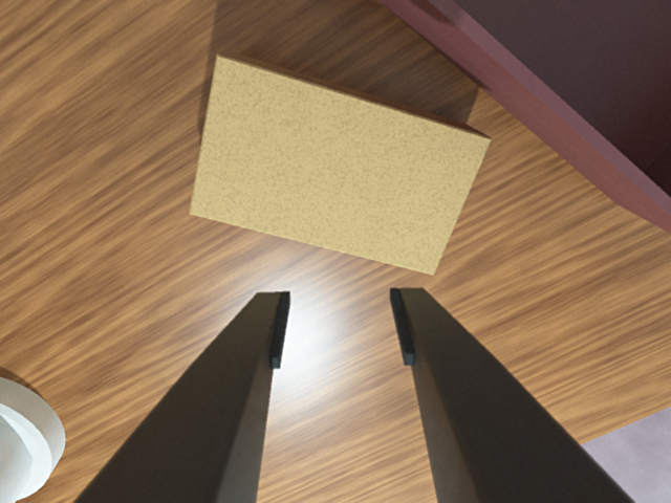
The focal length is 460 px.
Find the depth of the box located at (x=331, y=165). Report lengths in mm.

195 millimeters.

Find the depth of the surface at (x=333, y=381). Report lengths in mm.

288 millimeters.

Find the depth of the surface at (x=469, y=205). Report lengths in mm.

244 millimeters.

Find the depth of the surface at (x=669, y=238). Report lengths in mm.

257 millimeters.

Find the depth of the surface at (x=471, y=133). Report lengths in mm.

192 millimeters.

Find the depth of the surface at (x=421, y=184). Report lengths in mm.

201 millimeters.

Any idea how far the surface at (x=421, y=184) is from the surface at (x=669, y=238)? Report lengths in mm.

159 millimeters.

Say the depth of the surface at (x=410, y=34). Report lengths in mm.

209 millimeters.

